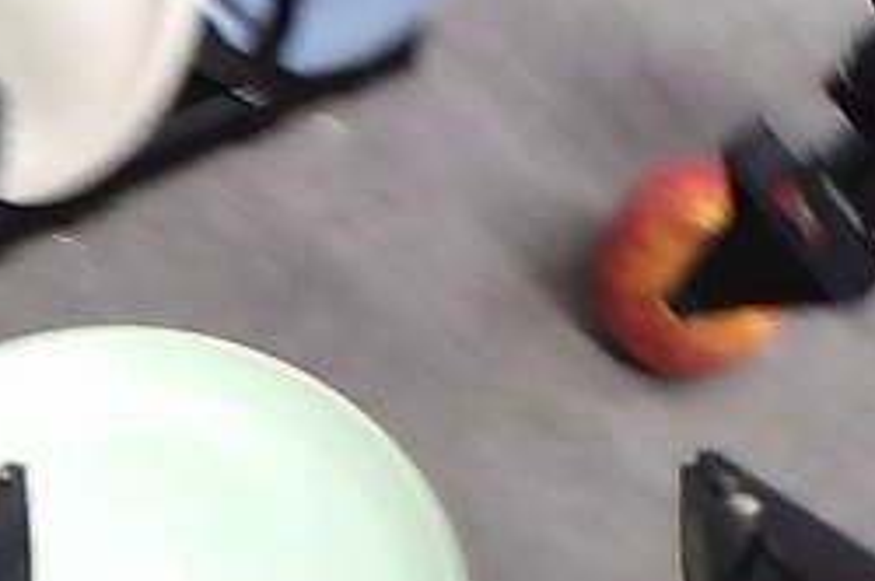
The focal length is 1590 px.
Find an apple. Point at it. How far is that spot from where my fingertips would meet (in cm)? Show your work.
Where the fingertips would meet: pixel (357, 512), depth ~ 13.3 cm
Apple: pixel (677, 208), depth ~ 57.5 cm
Forward = object depth - fingertip depth = 57.5 - 13.3 = 44.2 cm
Right of the fingertips ~ 11.5 cm
Down from the fingertips ~ -2.1 cm
Total distance = sqrt(forward**2 + right**2 + down**2) = sqrt(44.2**2 + 11.5**2 + (-2.1)**2) = 45.7 cm
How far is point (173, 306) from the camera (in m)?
0.589
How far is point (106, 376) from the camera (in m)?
0.539
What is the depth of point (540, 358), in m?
0.597
